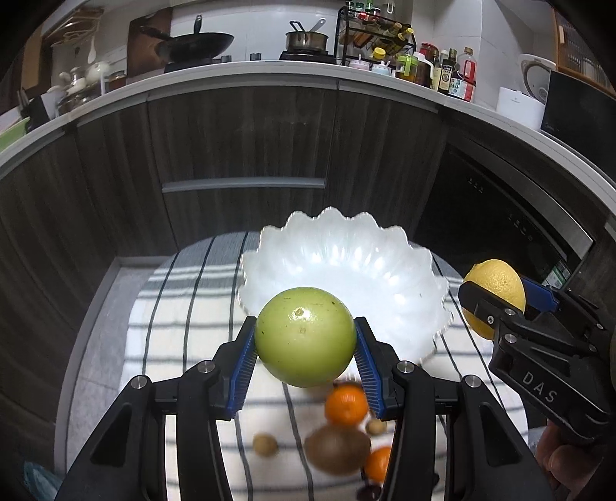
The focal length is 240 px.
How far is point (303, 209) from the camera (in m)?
0.84
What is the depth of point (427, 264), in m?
0.33
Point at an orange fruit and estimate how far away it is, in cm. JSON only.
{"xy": [345, 404], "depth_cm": 20.6}
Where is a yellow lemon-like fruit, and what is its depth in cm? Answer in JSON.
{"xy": [495, 275], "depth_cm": 12.1}
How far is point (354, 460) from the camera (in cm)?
15.6
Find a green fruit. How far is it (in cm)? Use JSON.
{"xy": [304, 331], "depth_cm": 8.7}
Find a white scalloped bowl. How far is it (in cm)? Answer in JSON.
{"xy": [385, 282], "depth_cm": 36.7}
